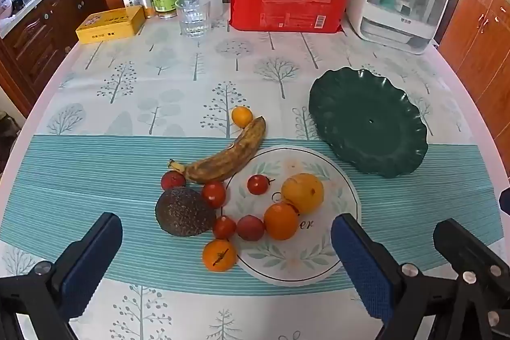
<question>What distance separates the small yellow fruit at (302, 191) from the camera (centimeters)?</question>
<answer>Roughly 28.2 centimeters</answer>
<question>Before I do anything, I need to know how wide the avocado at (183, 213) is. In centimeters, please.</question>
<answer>Roughly 6.9 centimeters</answer>
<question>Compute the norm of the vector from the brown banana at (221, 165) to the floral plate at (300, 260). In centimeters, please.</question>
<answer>Roughly 16.2 centimeters</answer>
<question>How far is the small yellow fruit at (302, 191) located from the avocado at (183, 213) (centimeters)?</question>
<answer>Roughly 14.1 centimeters</answer>
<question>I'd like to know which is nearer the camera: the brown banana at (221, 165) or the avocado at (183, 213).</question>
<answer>The avocado</answer>
